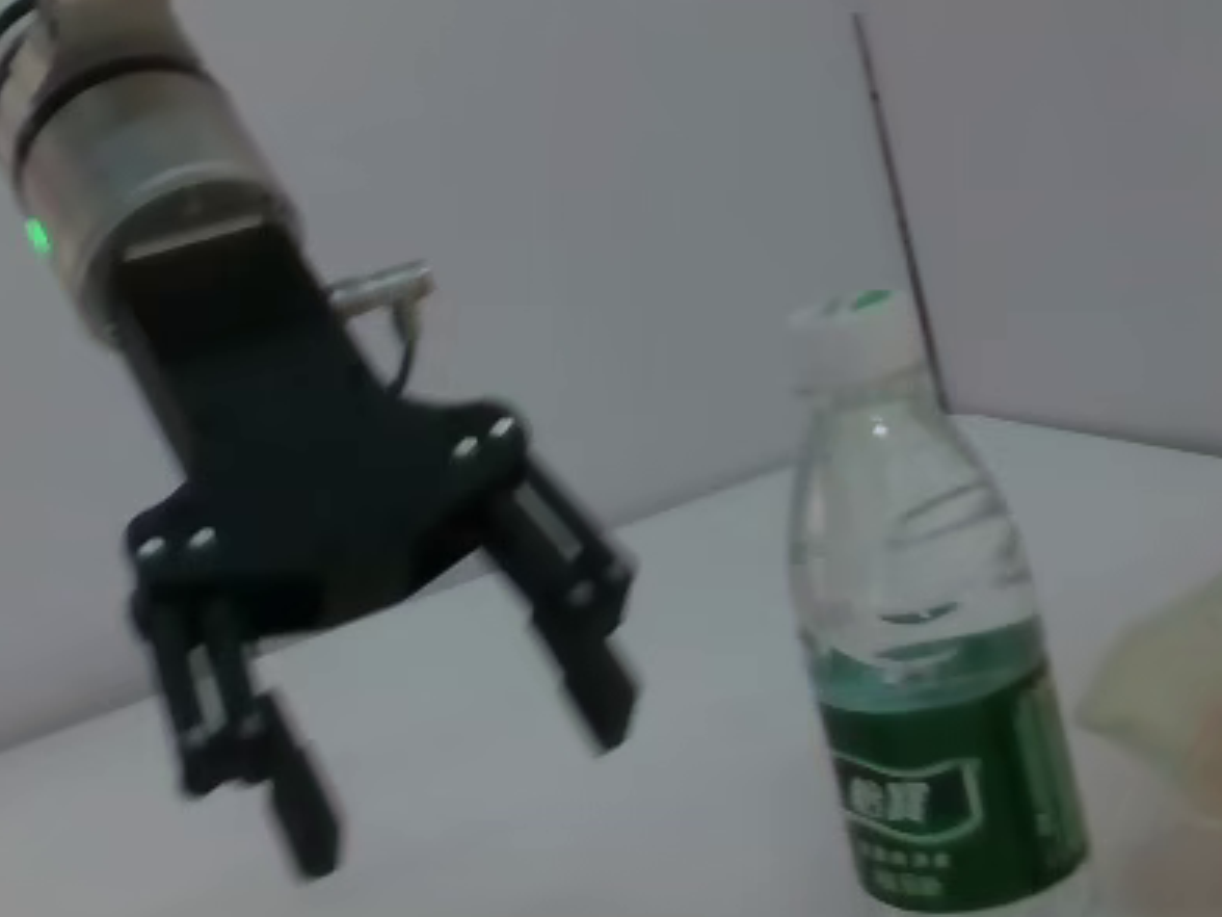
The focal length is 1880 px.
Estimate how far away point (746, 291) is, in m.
1.011
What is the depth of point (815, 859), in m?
0.576
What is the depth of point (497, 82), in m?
0.954
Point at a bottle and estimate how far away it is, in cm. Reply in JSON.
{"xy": [933, 669], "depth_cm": 45.5}
